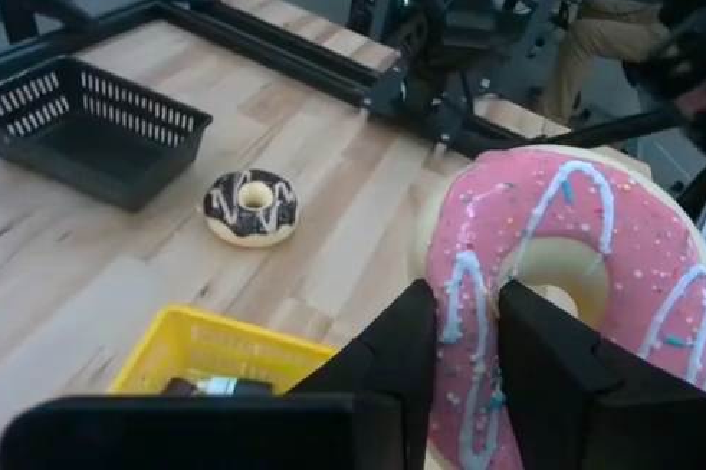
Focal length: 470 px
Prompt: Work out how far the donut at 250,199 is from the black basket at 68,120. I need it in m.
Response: 0.202m

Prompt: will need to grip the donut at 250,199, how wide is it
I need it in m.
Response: 0.078m

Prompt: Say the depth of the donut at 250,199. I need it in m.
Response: 0.422m

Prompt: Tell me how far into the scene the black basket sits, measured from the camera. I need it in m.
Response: 0.444m

